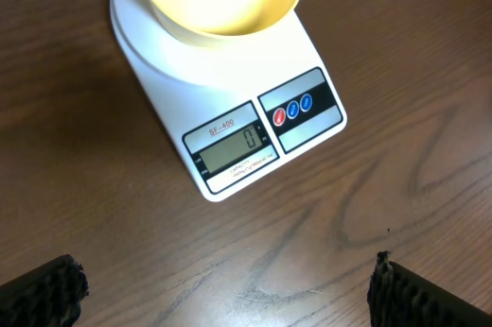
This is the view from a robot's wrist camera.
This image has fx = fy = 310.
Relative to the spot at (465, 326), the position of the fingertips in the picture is higher.
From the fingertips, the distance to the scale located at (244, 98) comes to 18.8 centimetres.
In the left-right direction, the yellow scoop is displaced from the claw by 1.1 centimetres to the left.
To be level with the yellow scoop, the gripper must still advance 19.8 centimetres.
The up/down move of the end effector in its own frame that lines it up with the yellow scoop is 7.3 centimetres up.
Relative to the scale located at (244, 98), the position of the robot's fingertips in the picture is lower.
